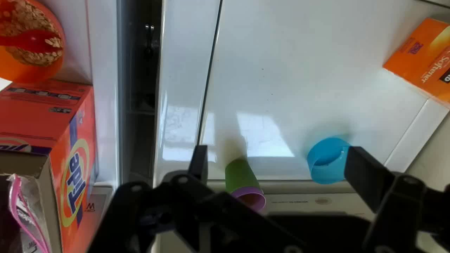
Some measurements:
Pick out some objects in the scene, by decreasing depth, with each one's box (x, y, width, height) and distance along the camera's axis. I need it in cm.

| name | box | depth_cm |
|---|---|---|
| blue plastic cup | [307, 137, 43, 47] | 59.9 |
| green cup | [225, 158, 41, 54] | 51.5 |
| orange Tide detergent box | [384, 18, 66, 89] | 45.4 |
| orange bowl | [0, 0, 66, 83] | 35.9 |
| red spoon | [0, 30, 62, 23] | 34.6 |
| orange Tide detergent box | [0, 80, 98, 173] | 30.1 |
| pink-zippered plastic bag | [8, 174, 42, 79] | 28.2 |

